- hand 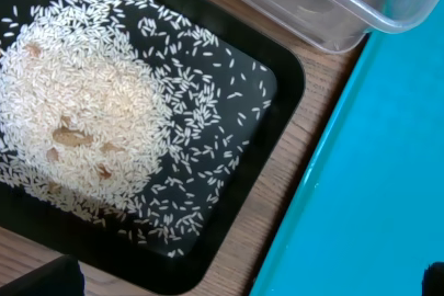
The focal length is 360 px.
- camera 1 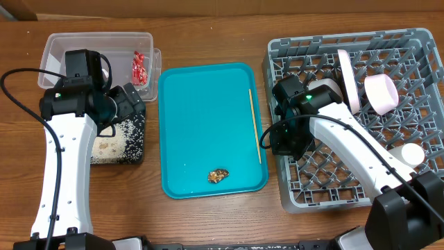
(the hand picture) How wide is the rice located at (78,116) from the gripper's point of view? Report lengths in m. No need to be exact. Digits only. 0.12
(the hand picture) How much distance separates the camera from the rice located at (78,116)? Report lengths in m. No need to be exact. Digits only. 0.25
